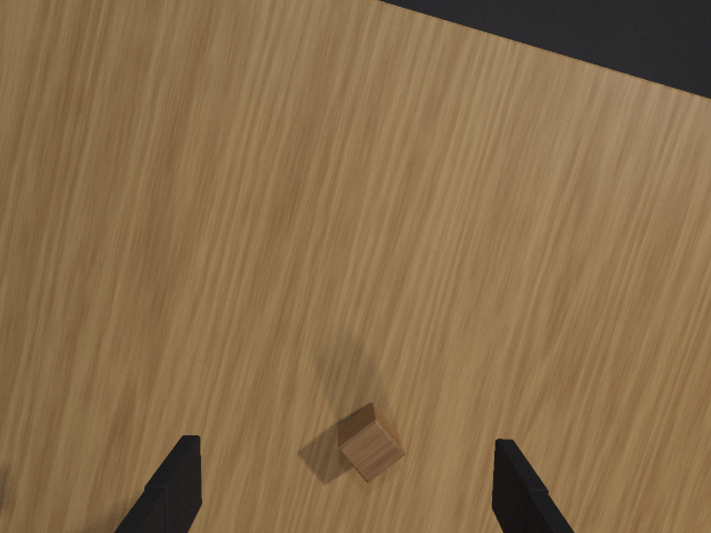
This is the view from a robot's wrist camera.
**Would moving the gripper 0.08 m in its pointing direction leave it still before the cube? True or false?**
True.

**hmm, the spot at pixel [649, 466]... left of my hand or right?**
Right.

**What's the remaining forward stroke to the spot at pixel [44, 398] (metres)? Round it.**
0.14 m.

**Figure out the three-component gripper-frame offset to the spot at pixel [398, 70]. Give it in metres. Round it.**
0.03 m to the right, 0.18 m up and 0.15 m forward.

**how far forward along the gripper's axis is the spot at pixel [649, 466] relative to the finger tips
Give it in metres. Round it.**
0.15 m.

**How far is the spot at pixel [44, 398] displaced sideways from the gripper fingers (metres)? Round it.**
0.20 m to the left.

